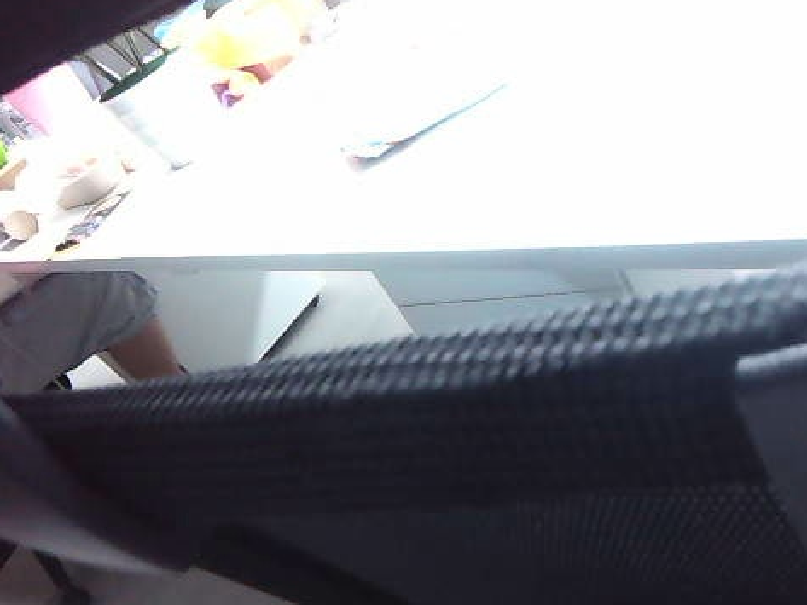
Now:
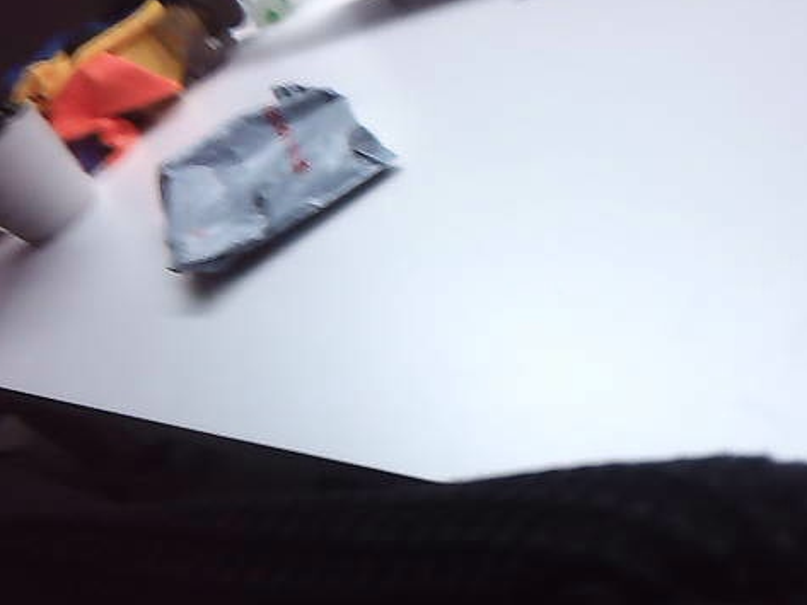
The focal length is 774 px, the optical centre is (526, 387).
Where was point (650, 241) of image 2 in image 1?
[730, 96]
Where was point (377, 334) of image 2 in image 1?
[507, 177]
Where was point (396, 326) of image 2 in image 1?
[522, 170]
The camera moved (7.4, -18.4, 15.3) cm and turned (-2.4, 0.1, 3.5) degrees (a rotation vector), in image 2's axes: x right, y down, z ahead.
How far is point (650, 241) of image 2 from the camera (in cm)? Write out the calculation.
In image 1: (730, 96)
Lens distortion: small
Corrected for the turn = (730, 96) rotated by (2.4, -0.1, -3.5) degrees = (713, 46)
Parallax in y = 46 − 241 = -195 px
Pixels from centre = 46 − 387 = -341 px
Depth = (focal length × move down − pixels from centre × move ahead) ÷ parallax = (774 × (-18.4) − (-341) × 15.3) ÷ (-195) = (-14241.6 − (-5217.3)) ÷ (-195) = -9024.3 ÷ (-195) = 46.3 cm
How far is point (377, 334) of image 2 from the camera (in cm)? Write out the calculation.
In image 1: (507, 177)
Lens distortion: small
Corrected for the turn = (507, 177) rotated by (2.4, -0.1, -3.5) degrees = (491, 143)
Parallax in y = 143 − 334 = -191 px
Pixels from centre = 143 − 387 = -244 px
Depth = (focal length × move down − pixels from centre × move ahead) ÷ parallax = (774 × (-18.4) − (-244) × 15.3) ÷ (-191) = (-14241.6 − (-3733.2)) ÷ (-191) = -10508.4 ÷ (-191) = 55.0 cm
